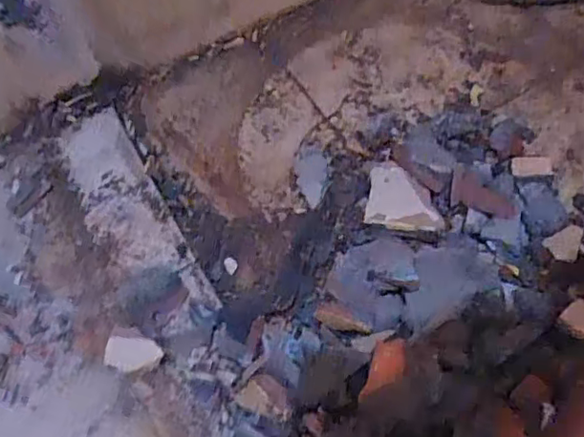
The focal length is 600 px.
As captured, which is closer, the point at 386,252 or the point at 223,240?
the point at 386,252

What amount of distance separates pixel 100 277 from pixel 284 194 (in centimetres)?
22.0

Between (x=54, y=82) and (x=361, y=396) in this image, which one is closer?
(x=361, y=396)

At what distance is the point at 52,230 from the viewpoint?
0.67 meters

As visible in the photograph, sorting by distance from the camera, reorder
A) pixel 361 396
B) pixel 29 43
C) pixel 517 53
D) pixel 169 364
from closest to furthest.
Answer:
1. pixel 361 396
2. pixel 169 364
3. pixel 29 43
4. pixel 517 53

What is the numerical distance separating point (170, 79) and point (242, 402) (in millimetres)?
429

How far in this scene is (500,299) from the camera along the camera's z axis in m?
0.59

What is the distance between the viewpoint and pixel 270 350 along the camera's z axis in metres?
0.57

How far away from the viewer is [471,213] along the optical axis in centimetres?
63.1

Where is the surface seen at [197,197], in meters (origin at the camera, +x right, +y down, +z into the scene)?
(-0.109, -0.025, 0.691)

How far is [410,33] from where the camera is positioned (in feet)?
2.61

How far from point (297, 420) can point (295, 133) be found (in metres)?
0.35

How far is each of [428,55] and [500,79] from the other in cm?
9.6

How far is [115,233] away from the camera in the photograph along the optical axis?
2.174 ft

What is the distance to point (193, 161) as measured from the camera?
71.8 cm

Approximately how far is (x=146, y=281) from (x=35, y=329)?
119 mm

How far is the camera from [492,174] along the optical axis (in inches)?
26.01

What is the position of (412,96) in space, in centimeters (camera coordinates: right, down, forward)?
(15.1, -15.2, 74.6)

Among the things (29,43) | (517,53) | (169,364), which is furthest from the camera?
(517,53)

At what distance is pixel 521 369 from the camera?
21.16 inches

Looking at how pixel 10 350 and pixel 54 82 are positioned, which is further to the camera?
pixel 54 82

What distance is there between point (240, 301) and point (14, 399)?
23.5cm

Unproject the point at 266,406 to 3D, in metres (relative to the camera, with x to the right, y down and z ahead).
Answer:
(-0.023, 0.168, 0.532)
